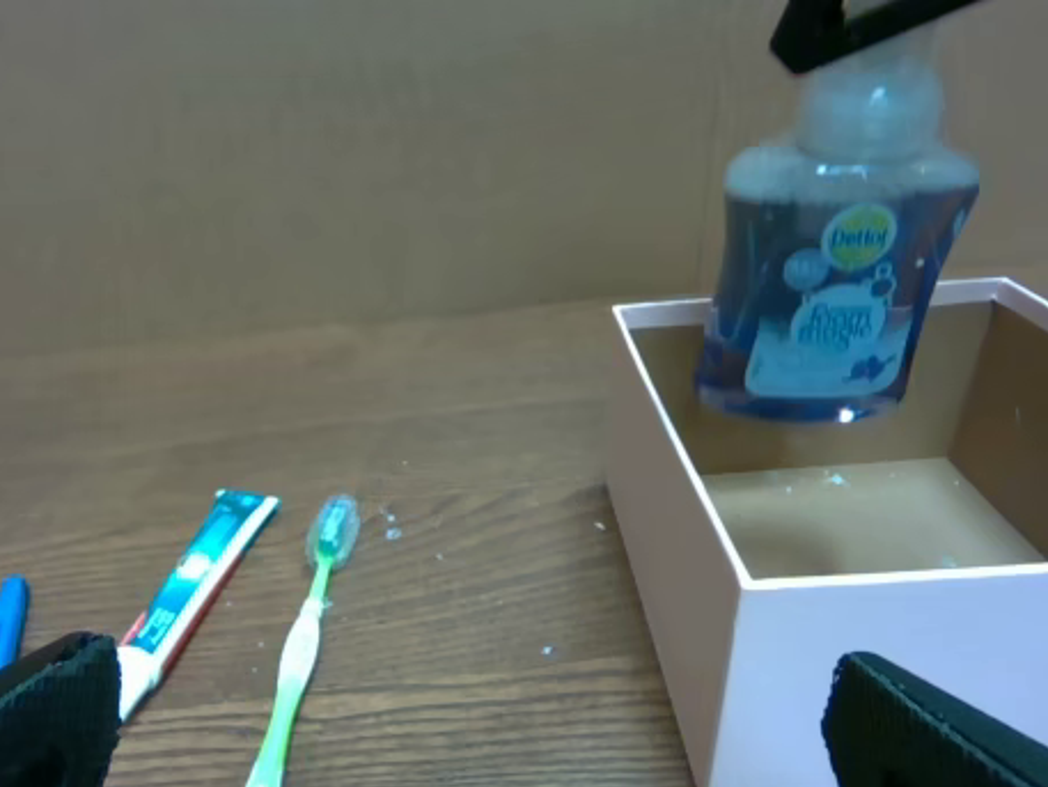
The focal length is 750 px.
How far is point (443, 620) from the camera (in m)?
0.33
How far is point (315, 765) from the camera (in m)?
0.27
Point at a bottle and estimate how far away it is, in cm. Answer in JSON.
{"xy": [849, 196], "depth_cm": 23.8}
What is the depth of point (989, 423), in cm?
35.6
